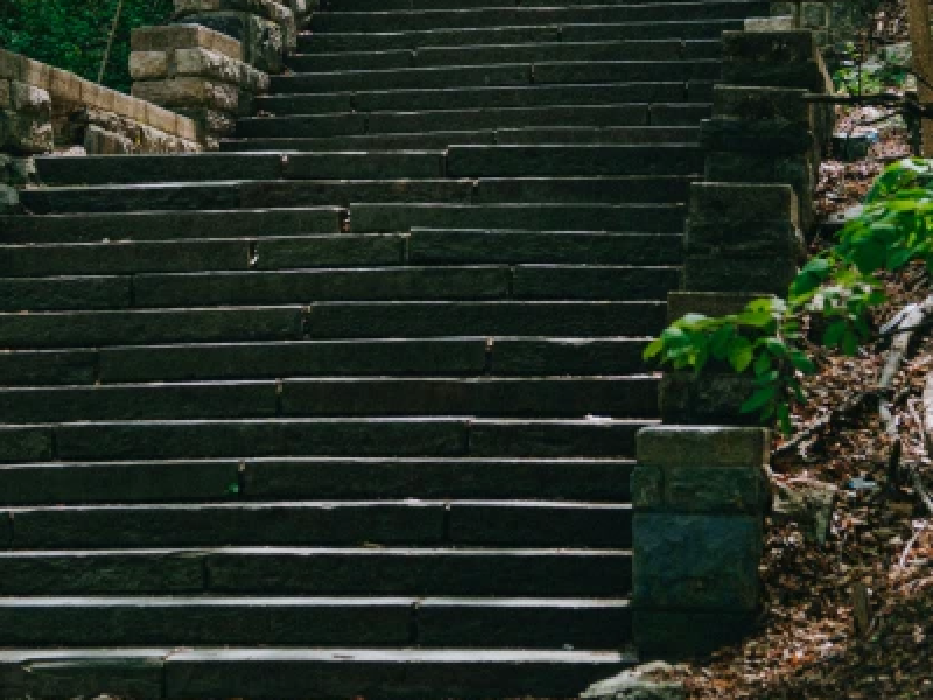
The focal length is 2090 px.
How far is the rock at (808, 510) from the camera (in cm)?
778.1
